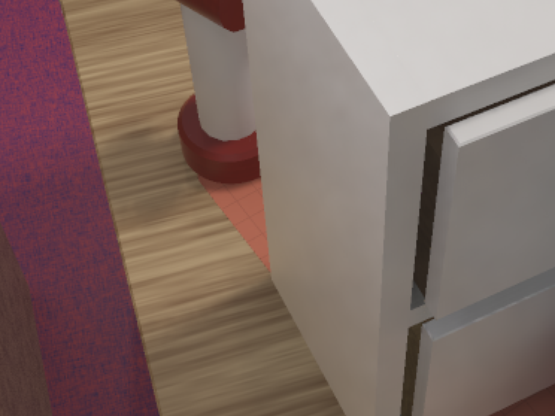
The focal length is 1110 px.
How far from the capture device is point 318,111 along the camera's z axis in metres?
0.526

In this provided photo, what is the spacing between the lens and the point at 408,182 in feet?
1.565

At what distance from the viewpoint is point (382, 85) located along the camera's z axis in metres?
0.444

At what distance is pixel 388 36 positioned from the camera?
1.510 ft

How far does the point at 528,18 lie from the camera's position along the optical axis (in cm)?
46.3

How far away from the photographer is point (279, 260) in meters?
0.749

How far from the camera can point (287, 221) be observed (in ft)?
2.238

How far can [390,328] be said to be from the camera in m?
0.578
